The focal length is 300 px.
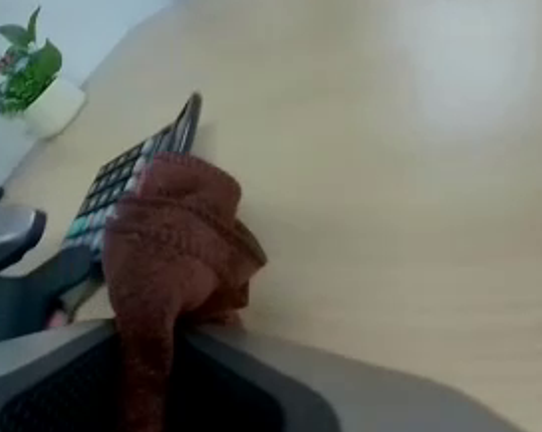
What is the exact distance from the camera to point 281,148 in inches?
8.01

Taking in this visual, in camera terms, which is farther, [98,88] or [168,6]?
[168,6]

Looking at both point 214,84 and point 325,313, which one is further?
point 214,84

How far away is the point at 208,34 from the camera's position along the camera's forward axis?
39.0cm

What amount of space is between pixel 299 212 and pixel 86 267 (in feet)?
0.408

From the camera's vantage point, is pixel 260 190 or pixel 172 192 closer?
pixel 172 192

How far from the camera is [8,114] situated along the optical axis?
376mm

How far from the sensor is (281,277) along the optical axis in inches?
6.06

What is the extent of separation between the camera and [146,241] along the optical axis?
89 mm

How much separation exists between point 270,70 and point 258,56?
3.9 cm

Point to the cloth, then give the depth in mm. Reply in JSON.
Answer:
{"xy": [172, 223], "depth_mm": 93}

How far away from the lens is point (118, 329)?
86 millimetres

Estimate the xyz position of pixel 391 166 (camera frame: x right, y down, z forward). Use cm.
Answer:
(6.4, -2.4, 16.5)

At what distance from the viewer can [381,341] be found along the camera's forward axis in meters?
0.124

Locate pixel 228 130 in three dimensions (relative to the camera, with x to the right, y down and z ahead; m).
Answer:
(-0.032, -0.069, 0.238)

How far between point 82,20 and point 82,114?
0.436m

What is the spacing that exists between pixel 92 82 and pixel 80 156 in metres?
0.344

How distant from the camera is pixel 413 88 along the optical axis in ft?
0.609
